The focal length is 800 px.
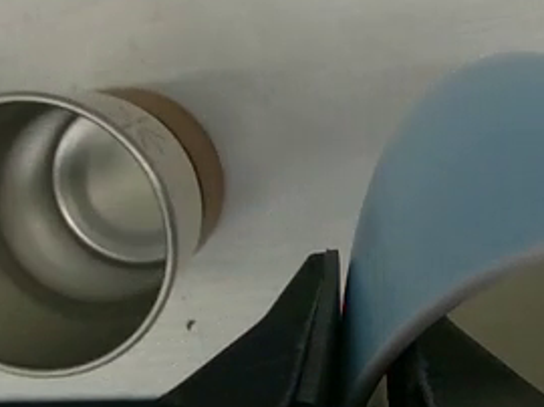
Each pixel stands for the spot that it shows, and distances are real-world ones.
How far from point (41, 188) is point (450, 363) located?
22.9 cm

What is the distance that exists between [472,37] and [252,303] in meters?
0.13

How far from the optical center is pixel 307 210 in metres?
0.29

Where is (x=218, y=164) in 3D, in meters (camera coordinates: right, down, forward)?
(-0.018, -0.014, 0.285)

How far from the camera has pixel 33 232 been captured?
28.0cm

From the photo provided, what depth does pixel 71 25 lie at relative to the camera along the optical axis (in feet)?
0.95

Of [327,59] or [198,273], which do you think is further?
[198,273]

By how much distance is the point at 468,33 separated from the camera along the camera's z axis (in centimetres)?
26.9

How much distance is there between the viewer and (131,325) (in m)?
0.23

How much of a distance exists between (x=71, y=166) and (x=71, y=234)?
2.5 cm

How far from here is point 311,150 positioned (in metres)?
0.29

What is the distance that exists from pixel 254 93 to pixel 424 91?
61 millimetres

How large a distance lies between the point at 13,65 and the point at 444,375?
9.88 inches

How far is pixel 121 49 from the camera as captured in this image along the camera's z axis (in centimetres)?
29.0

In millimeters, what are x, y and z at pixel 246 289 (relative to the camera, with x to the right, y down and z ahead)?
(-9, 32, 303)

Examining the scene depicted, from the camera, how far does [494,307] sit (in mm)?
158

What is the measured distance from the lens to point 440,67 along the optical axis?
273 millimetres

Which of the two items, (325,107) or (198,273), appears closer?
(325,107)

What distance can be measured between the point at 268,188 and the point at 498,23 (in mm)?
101

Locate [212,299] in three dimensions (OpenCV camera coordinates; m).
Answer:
(-0.021, 0.035, 0.306)
